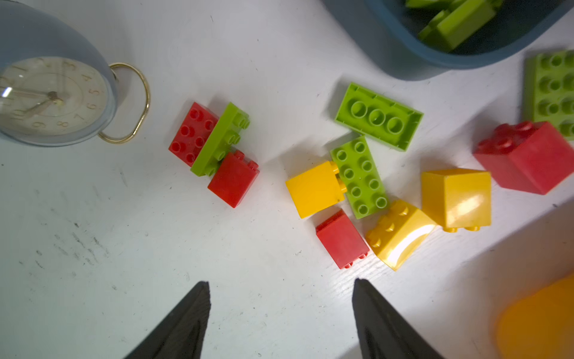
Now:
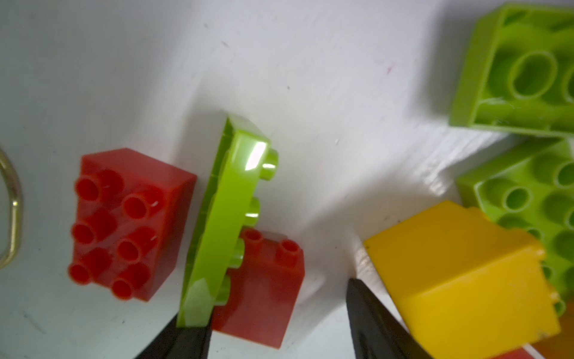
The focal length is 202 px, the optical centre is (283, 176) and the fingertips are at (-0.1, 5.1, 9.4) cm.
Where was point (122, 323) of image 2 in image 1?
[169, 188]
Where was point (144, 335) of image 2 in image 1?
[178, 198]
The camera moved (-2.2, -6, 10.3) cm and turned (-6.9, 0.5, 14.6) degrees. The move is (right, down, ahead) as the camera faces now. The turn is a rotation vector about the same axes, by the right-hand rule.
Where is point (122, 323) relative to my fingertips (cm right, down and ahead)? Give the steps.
In image 1: (169, 188)
Lens distortion: small
Corrected for the turn = (169, 188) rotated by (6.9, -0.5, -14.6) degrees = (171, 192)
Shift in y = 192 - 323 = -131 px
Pixels from centre = 192 - 176 = 16 px
Depth = (focal length * move down - pixels from centre * move ahead) / shift = (202 * (-6) - 16 * 10.3) / (-131) = (-1212 - 164.8) / (-131) = -1376.8 / (-131) = 10.5 cm
Right of the camera: about -8.4 cm
Down from the camera: about 7.1 cm
From the fingertips = (right, down, depth) - fingertips = (-8.4, 7.1, 10.5) - (-0.1, 5.1, 9.4) = (-8.3, 2.0, 1.1) cm
Would closing now pinch that exact spot? no
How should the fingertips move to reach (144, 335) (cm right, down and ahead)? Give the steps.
In image 1: (178, 198)
Lens distortion: small
Corrected for the turn = (178, 198) rotated by (6.9, -0.5, -14.6) degrees = (183, 200)
Shift in y = 200 - 335 = -135 px
Pixels from centre = 200 - 176 = 24 px
Depth = (focal length * move down - pixels from centre * move ahead) / shift = (202 * (-6) - 24 * 10.3) / (-135) = (-1212 - 247.2) / (-135) = -1459.2 / (-135) = 10.8 cm
Right of the camera: about -7.4 cm
Down from the camera: about 8.0 cm
From the fingertips = (right, down, depth) - fingertips = (-7.4, 8.0, 10.8) - (-0.1, 5.1, 9.4) = (-7.3, 2.9, 1.4) cm
Would closing now pinch that exact spot? no
